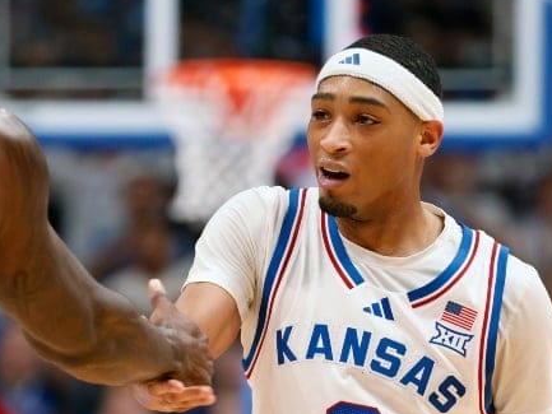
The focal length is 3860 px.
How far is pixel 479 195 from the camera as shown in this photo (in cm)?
2561

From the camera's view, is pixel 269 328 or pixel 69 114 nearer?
pixel 269 328

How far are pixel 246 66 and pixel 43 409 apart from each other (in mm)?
5457

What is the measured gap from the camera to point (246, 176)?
1837 cm

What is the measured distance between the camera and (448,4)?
2047 centimetres

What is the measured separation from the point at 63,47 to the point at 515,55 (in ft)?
7.68

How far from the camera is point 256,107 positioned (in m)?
18.5

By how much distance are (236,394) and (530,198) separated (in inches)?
151

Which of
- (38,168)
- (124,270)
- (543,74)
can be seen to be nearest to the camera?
(38,168)

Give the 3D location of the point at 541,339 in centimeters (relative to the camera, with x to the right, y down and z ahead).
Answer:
(71, 36, 1041)

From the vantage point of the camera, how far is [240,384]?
2246 cm

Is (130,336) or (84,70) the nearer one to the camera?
(130,336)

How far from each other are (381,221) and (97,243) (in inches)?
575

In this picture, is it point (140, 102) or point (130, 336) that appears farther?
point (140, 102)

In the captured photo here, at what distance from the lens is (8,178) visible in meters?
8.97

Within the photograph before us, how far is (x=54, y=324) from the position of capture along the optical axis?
973 centimetres

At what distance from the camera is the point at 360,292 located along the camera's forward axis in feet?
34.3

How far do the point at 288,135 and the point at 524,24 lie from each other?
1.60m

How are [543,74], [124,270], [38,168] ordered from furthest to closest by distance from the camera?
[124,270], [543,74], [38,168]

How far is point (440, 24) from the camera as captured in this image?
20621 mm

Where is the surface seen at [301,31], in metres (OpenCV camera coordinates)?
(0.13, -0.89, 19.49)

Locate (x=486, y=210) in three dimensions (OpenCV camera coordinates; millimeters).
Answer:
(1368, 25, 25190)

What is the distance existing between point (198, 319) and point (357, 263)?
49 centimetres
